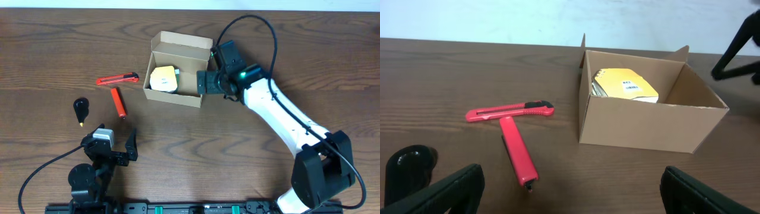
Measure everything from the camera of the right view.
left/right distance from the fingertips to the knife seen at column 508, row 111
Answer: left 0.111m
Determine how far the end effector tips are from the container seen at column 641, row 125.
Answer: 0.213m
